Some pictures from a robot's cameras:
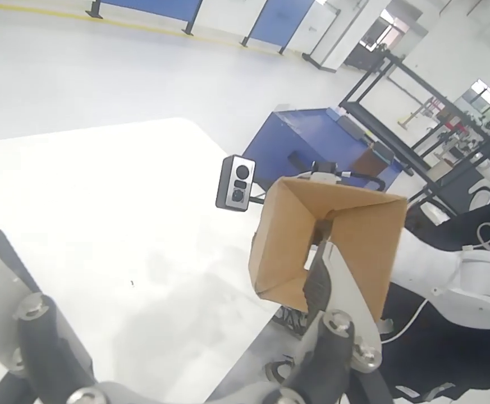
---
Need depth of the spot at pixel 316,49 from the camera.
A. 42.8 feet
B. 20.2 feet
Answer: B.
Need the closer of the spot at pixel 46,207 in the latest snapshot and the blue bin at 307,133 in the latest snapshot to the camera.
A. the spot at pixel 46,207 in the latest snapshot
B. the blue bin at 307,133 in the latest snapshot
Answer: A.
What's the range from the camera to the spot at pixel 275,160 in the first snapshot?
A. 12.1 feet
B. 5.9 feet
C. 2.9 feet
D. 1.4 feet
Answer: C.
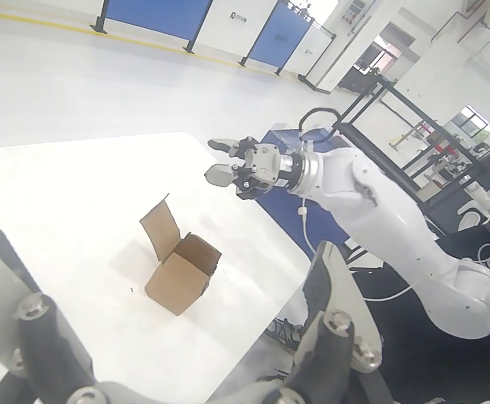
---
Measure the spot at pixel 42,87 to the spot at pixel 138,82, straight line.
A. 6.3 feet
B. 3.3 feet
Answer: B.
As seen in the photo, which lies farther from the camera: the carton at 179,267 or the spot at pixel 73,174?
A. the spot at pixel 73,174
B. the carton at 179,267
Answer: A.
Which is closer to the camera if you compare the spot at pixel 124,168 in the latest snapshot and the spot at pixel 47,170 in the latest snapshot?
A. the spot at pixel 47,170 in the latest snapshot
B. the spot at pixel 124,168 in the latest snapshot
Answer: A.
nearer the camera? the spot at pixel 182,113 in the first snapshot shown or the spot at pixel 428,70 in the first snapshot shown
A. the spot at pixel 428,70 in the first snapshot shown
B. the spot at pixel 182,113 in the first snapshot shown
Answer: B.
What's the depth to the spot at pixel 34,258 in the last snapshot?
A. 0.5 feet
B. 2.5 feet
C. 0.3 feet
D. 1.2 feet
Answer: D.
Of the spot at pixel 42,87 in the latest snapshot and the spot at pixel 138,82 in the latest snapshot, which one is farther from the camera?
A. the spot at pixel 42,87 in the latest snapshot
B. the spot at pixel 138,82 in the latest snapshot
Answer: B.
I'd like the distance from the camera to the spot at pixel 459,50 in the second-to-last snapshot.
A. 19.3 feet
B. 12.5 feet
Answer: A.
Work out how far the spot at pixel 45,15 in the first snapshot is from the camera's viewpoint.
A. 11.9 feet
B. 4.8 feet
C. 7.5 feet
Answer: C.
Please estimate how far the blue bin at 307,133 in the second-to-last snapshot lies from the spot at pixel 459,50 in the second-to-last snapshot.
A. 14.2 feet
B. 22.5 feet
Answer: B.
